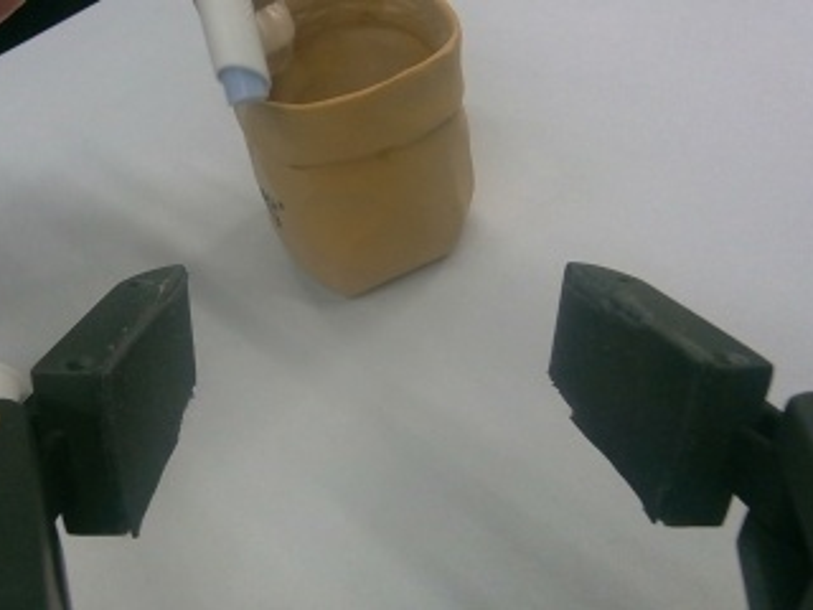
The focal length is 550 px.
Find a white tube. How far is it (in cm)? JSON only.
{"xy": [235, 52], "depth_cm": 12.5}
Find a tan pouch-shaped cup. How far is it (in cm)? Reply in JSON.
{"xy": [356, 133], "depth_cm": 14.2}
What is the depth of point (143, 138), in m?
0.294
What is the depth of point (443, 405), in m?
0.162
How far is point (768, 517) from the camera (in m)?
0.066
